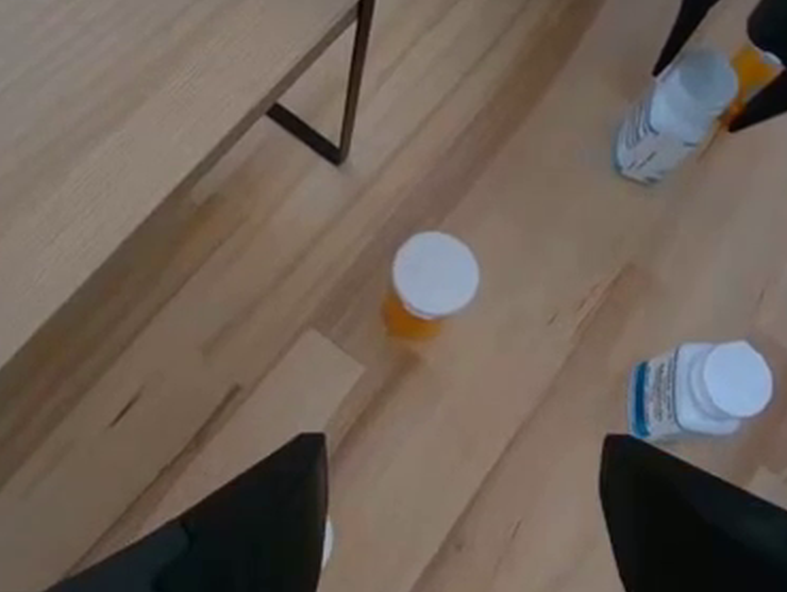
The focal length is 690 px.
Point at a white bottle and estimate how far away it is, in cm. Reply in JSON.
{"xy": [700, 388], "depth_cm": 35.1}
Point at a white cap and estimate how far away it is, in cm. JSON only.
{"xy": [437, 273], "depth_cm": 35.3}
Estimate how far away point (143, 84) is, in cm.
26.4
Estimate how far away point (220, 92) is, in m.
0.27
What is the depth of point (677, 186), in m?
0.47
